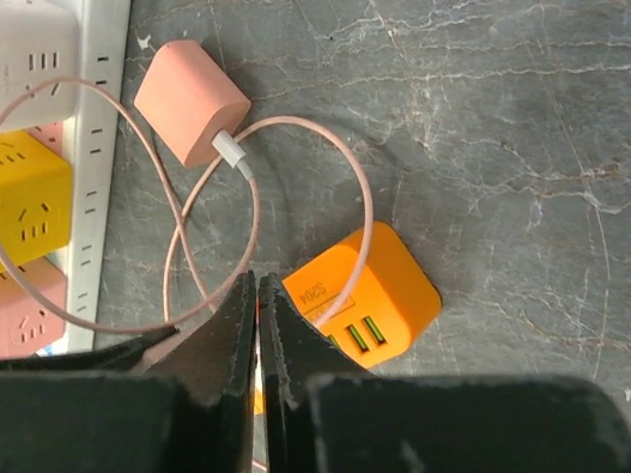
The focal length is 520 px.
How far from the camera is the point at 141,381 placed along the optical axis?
34 mm

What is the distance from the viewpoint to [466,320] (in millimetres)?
219

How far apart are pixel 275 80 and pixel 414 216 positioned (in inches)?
3.36

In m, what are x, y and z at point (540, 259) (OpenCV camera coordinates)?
(0.081, 0.008, 0.196)

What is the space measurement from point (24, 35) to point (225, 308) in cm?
18.5

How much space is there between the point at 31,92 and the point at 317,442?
0.828ft

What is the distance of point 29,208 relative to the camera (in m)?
0.27

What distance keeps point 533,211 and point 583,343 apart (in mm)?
52

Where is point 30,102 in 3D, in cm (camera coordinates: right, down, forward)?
(-13.7, -6.5, 23.4)

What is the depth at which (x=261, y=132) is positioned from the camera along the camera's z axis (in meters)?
0.24

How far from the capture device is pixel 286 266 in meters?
0.26

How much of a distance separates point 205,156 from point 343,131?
0.07m

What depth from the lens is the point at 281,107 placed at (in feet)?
0.76

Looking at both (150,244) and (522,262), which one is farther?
(150,244)

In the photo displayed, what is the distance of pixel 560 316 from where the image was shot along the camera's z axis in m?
0.20

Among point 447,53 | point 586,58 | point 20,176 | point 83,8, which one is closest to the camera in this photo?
point 586,58

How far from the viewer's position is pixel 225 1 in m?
0.23

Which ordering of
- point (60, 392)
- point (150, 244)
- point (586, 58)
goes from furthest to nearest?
point (150, 244) > point (586, 58) > point (60, 392)

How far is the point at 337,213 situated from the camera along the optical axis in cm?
23.5

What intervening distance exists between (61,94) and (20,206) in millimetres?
65

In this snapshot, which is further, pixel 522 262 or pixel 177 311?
pixel 177 311

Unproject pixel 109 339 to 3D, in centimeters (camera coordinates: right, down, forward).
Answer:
(-15.5, 7.7, 37.6)

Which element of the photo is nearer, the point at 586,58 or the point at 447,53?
the point at 586,58
